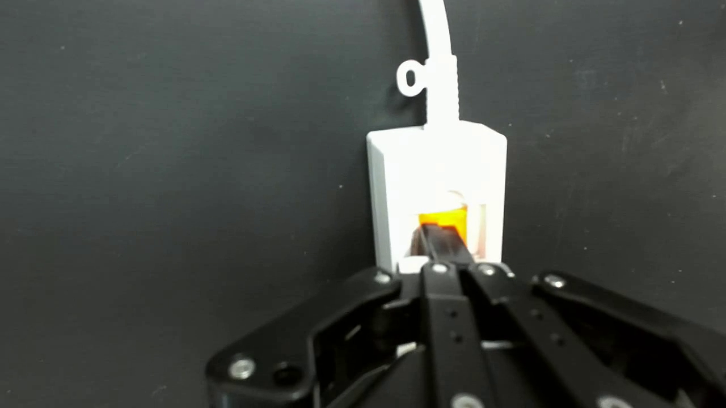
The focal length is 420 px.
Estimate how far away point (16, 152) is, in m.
0.167
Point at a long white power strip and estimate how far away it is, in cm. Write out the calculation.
Location: (437, 162)
Edges: (367, 138), (490, 128)
Span in pixels = sqrt((490 - 367)^2 + (138 - 128)^2) = 123 px
Actual span ≈ 5.1 cm
Depth = focal length * actual span / span in pixels = 420 * 5.1 / 123 = 17.4 cm
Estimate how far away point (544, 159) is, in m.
0.209
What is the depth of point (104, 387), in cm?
20.9
